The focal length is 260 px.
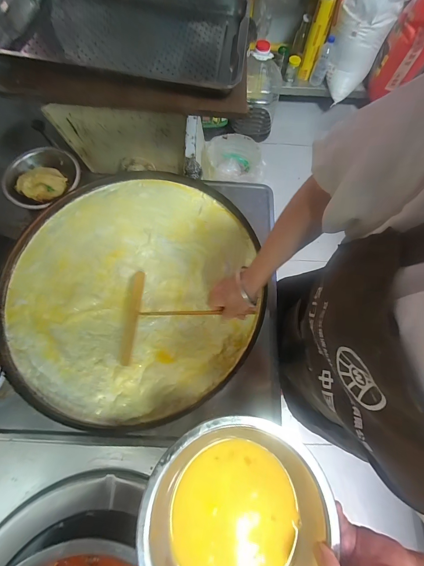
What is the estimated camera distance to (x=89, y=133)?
2.488 ft

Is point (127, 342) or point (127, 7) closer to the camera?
point (127, 342)

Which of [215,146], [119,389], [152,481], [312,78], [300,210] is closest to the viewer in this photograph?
[152,481]

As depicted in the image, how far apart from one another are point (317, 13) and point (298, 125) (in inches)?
23.10

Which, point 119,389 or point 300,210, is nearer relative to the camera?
point 300,210

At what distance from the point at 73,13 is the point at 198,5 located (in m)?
0.347

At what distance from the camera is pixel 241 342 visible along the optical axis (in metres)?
0.540

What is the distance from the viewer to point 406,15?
1234 millimetres

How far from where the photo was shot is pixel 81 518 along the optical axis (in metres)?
0.638

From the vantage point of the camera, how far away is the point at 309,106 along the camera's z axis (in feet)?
5.671

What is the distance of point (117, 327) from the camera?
1.804ft

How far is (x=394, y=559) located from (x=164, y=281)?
1.584 ft

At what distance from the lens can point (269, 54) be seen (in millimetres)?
1222

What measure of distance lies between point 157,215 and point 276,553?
580mm

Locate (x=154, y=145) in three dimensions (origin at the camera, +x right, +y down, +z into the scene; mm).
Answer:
(-184, -448, 812)

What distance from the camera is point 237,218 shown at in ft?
1.991

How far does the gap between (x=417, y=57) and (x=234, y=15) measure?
1460 mm

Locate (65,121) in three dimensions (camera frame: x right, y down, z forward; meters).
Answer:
(-0.413, -0.459, 0.717)

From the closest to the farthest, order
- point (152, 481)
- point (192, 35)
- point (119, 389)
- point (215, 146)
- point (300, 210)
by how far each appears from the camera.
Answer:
point (152, 481) < point (300, 210) < point (119, 389) < point (192, 35) < point (215, 146)

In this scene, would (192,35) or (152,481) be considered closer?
(152,481)

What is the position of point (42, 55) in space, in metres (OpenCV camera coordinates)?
(-0.406, -0.550, 0.595)

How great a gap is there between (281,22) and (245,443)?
243.6 centimetres

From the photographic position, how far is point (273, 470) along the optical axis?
1.101ft
